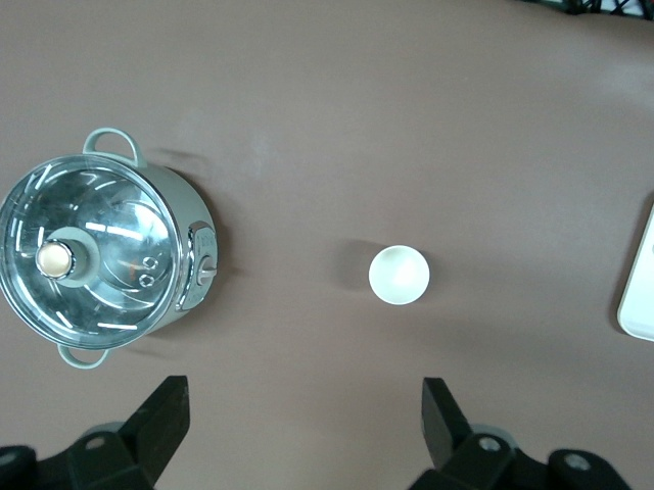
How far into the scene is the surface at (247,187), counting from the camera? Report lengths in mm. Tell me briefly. Looking through the camera, the surface at (247,187) is about 596 mm away.
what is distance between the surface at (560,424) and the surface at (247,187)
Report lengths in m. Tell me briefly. The 3D distance between the surface at (560,424) and the surface at (247,187) comes to 0.596 m.
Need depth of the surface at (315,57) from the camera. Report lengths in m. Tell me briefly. In this image, the depth of the surface at (315,57) is roughly 0.571 m.
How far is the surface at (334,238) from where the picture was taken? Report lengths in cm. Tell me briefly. The camera sees the surface at (334,238) at a depth of 59.4 cm.
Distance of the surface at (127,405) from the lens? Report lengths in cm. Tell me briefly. The surface at (127,405) appears at a camera distance of 64.4 cm.
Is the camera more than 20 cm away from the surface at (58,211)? Yep
